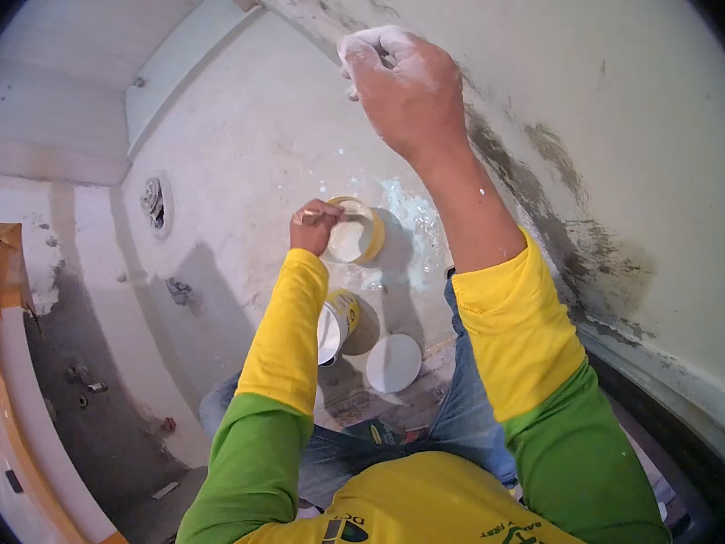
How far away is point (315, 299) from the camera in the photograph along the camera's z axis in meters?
0.428

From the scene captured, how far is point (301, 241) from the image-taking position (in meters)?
0.433

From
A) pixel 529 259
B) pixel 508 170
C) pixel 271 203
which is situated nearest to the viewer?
pixel 529 259

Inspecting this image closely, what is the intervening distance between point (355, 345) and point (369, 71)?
790mm

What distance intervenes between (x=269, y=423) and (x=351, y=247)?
49.5 cm

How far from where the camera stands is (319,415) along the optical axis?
0.772 m

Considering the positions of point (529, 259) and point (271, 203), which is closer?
point (529, 259)

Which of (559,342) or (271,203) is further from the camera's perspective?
(271,203)

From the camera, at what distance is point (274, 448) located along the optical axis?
0.248 metres

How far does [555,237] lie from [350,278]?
1.981 feet

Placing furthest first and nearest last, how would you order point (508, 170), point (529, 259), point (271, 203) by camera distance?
point (271, 203) > point (508, 170) > point (529, 259)

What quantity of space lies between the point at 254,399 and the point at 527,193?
0.423 m

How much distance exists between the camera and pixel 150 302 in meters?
1.050

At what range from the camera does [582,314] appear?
1.004ft

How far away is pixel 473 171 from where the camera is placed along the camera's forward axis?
0.166m

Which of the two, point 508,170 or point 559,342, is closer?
point 559,342

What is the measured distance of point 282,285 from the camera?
16.09 inches

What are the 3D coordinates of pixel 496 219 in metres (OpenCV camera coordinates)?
(0.088, -0.035, 0.169)

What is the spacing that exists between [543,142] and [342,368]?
81.1 centimetres

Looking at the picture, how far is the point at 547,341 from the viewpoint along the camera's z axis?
7.01 inches

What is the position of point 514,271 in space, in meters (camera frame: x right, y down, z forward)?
(0.105, 0.000, 0.174)

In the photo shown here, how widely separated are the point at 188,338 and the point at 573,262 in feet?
4.274

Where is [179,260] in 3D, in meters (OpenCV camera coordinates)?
(-0.791, -0.053, 1.025)
